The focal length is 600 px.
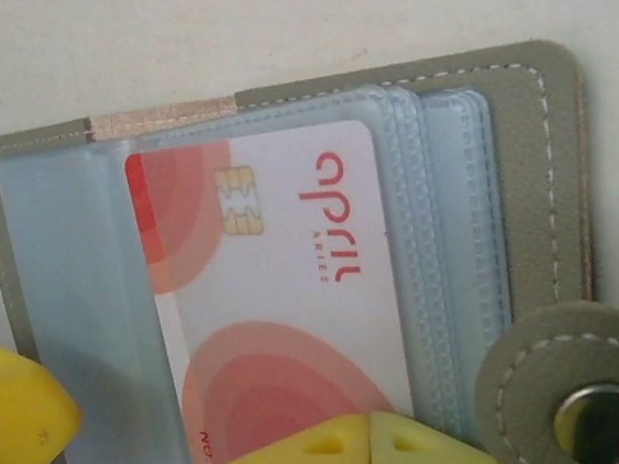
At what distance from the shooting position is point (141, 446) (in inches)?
5.56

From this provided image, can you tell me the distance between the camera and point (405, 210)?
0.082 m

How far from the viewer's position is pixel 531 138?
73mm

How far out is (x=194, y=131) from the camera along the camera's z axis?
0.105 metres

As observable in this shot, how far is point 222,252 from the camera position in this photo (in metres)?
0.105

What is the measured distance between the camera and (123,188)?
0.124 m

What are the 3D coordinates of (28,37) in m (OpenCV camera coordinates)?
(-0.068, -0.048, 0.151)

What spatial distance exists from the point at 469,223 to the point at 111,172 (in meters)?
0.078

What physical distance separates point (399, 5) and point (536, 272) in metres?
0.043

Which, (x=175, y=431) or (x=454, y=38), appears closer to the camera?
(x=454, y=38)

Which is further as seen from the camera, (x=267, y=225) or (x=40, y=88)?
(x=40, y=88)

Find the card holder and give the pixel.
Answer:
(548,172)

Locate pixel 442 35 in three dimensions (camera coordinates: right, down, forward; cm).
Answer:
(1.9, -2.8, 8.2)

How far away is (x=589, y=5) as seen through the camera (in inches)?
2.73

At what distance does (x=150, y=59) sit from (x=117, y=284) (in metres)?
0.048

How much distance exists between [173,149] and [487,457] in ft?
0.237

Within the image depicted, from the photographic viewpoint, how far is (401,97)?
0.082 metres

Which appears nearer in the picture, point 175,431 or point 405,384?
point 405,384
